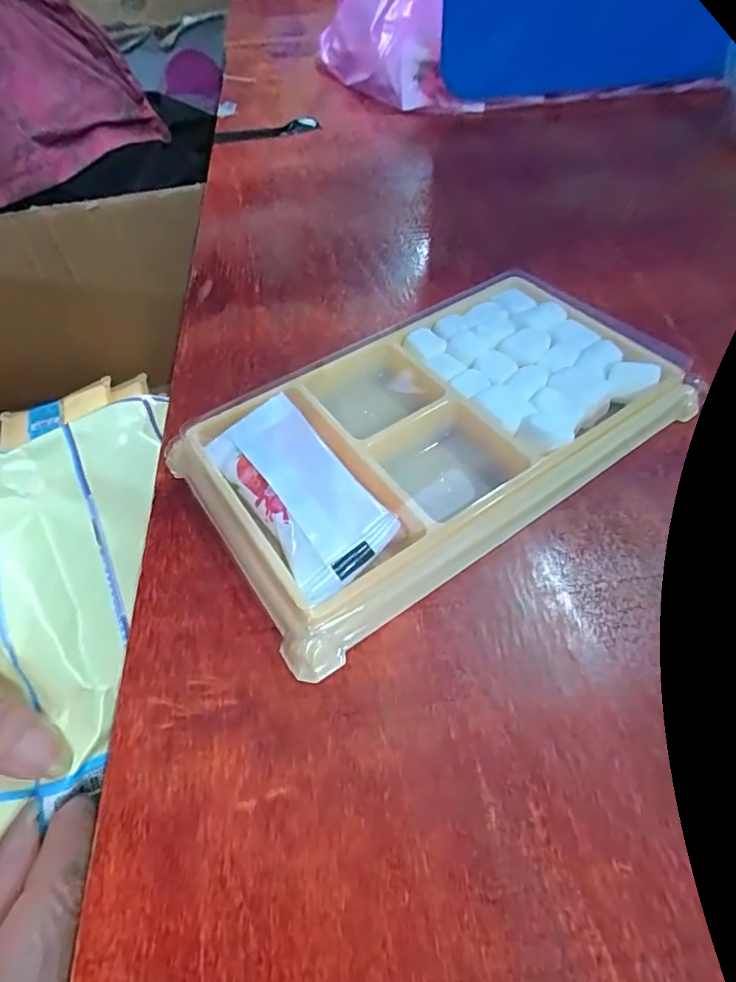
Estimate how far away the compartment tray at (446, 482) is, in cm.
14.4
